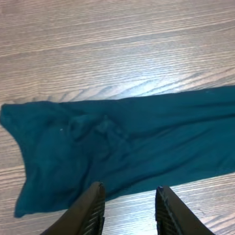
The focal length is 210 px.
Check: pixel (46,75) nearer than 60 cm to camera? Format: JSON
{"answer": true}
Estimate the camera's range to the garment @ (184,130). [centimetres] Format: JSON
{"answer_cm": 40.7}
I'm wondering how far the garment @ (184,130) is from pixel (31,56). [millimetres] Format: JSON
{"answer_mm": 330}
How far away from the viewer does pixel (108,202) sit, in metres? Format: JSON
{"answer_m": 0.395}
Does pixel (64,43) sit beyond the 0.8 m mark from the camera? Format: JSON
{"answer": false}
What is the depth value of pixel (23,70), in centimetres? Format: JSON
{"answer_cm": 41.8}
